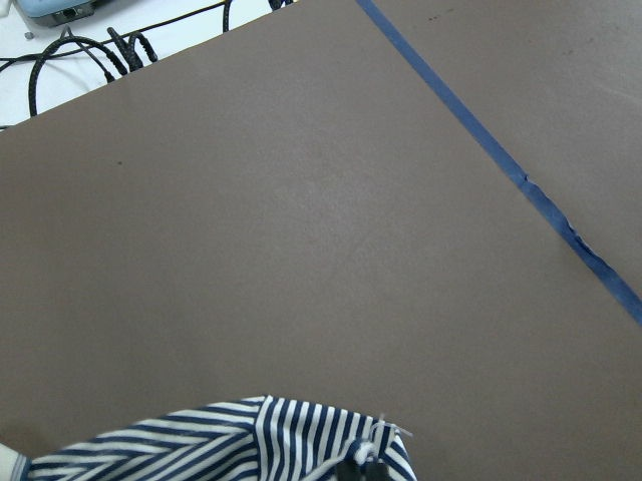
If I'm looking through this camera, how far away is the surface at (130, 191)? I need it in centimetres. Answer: 30.2 cm
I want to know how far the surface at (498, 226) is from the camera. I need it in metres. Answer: 0.265 m
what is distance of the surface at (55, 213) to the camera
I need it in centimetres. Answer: 29.9 cm
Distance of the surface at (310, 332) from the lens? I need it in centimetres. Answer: 24.7 cm
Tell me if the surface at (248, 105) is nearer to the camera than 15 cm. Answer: nope
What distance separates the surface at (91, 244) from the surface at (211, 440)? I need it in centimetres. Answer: 14.6 cm
